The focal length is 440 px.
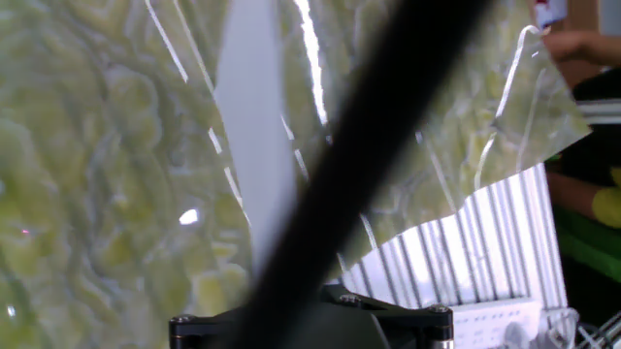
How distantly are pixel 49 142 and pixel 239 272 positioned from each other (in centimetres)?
27.2

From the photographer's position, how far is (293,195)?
612 millimetres

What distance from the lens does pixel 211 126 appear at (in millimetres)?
556

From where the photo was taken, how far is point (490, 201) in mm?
782

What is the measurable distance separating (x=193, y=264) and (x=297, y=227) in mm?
148

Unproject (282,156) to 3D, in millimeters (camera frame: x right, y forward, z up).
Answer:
(-43, 602, 33)

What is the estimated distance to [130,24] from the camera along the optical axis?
1.657 feet

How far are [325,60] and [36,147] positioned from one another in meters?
0.373

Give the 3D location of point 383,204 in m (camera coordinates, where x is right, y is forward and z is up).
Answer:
(0.108, 0.678, -0.036)

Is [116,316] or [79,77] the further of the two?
[116,316]

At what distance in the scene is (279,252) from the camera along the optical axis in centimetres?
61.0

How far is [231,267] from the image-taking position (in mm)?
581

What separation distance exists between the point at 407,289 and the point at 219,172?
36.2 cm

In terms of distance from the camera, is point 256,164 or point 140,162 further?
point 256,164

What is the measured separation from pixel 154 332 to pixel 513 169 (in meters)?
0.607

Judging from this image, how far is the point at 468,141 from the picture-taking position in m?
0.740

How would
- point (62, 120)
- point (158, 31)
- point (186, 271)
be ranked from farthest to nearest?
point (186, 271) > point (158, 31) > point (62, 120)

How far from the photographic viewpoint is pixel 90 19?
0.488 m

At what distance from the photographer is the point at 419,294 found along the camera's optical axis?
72.4 cm

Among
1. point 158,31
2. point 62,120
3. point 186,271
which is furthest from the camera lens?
point 186,271

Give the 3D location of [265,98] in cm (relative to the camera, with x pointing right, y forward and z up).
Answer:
(-6.5, 58.5, 11.0)

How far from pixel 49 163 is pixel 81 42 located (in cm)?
13.8

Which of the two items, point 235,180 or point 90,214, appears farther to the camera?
point 235,180
